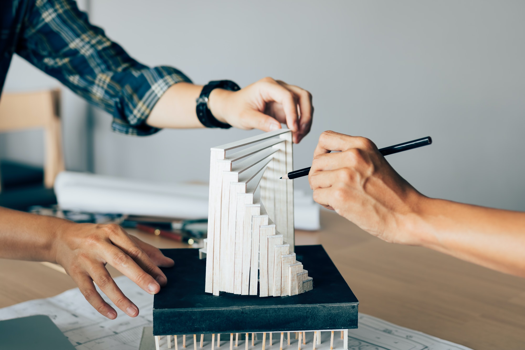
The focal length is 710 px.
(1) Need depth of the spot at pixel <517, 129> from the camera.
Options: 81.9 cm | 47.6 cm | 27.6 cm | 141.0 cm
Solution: 141.0 cm
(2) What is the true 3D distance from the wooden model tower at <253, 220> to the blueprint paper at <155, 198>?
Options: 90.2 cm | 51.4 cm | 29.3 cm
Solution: 51.4 cm
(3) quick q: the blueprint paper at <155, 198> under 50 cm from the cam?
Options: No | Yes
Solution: No
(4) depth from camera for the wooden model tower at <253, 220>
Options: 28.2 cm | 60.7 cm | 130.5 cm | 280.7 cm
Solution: 60.7 cm
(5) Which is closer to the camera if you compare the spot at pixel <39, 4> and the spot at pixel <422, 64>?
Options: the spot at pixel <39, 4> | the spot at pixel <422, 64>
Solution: the spot at pixel <39, 4>
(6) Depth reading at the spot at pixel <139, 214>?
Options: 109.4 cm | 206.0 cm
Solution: 109.4 cm
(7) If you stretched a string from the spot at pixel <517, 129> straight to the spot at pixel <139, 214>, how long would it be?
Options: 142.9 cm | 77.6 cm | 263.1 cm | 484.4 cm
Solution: 77.6 cm
